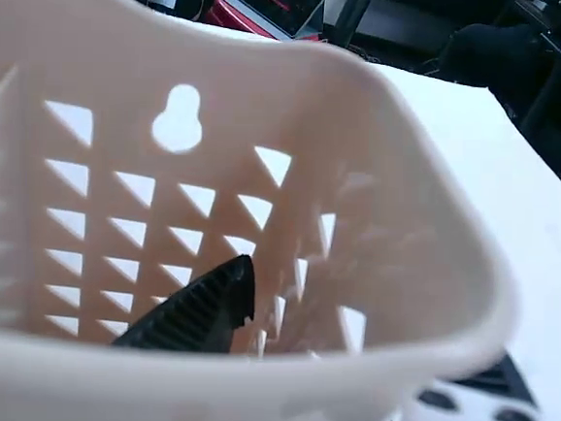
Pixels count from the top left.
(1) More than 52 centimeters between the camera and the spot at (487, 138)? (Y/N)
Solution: N.
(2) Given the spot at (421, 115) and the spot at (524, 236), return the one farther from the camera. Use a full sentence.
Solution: Of the spot at (421, 115) and the spot at (524, 236), the one sitting further away is the spot at (421, 115).
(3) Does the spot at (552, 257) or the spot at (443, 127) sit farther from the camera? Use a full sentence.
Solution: Comparing the spot at (443, 127) and the spot at (552, 257), the more distant object is the spot at (443, 127).
